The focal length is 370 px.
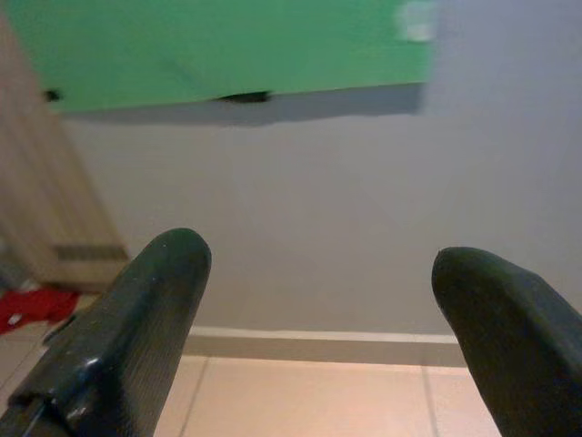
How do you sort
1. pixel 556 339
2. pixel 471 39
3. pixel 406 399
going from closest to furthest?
pixel 556 339 < pixel 471 39 < pixel 406 399

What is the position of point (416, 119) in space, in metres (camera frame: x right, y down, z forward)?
(0.180, -0.142, 0.539)

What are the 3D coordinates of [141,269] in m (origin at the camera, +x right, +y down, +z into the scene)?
(-0.031, 0.011, 0.076)

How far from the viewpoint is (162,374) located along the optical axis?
0.072m

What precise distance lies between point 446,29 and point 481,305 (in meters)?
0.482

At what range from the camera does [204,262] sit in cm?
9.5

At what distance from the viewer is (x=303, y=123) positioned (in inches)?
22.20

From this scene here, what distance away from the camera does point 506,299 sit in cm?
7.3

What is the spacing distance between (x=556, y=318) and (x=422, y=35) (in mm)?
480

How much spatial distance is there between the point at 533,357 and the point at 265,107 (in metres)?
0.532

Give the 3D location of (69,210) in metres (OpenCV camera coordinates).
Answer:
(-0.550, -0.016, 0.907)

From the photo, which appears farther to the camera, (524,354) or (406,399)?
(406,399)

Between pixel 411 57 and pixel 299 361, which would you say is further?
pixel 299 361

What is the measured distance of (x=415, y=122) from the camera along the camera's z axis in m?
0.541

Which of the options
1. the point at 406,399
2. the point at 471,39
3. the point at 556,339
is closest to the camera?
the point at 556,339

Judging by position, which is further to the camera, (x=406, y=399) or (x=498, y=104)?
(x=406, y=399)

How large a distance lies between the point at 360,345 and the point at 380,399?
12.1 cm

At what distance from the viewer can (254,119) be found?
22.43 inches

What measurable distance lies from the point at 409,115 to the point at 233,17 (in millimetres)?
276

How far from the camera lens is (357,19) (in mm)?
457

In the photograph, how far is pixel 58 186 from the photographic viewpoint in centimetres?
86.7

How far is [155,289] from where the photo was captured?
2.79 inches

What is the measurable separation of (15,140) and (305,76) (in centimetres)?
69.4
